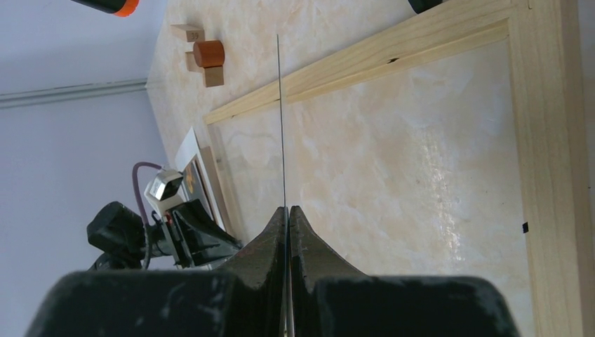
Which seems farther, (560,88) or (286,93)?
(286,93)

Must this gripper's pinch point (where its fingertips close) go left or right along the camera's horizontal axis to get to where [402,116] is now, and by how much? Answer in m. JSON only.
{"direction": "right", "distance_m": 0.066}

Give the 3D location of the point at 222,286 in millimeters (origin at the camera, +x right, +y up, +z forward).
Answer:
(-8, -12, 32)

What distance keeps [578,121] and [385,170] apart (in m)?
0.103

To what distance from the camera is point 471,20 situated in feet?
0.439

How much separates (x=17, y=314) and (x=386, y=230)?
106.0 centimetres

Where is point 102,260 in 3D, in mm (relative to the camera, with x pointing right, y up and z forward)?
(-325, -150, 498)

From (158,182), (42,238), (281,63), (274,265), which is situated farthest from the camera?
(42,238)

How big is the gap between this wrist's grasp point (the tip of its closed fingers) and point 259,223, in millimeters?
288

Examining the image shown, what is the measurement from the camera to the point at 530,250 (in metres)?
0.140

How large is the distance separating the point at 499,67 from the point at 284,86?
17.9 cm

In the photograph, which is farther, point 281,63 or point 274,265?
point 281,63

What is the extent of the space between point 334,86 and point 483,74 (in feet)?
0.342

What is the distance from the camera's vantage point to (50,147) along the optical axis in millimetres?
854

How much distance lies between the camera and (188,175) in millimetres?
738

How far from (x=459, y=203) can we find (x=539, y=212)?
1.44 inches

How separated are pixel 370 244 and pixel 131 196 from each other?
92.3 cm

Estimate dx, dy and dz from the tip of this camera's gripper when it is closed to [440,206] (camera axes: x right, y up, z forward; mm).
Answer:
(86, 0, 25)

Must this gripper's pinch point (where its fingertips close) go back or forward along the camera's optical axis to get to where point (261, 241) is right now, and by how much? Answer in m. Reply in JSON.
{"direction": "back", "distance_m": 0.052}

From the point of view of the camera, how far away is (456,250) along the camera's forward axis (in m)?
0.173

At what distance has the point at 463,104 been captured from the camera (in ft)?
0.484

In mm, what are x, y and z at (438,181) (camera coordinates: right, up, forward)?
(79, -6, 171)

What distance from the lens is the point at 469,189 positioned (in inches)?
6.17

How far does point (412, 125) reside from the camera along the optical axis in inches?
6.89

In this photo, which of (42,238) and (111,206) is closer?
(111,206)

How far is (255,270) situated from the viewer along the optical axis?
7.4 centimetres

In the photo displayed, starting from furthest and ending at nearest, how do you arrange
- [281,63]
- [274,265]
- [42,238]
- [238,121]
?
[42,238]
[238,121]
[281,63]
[274,265]
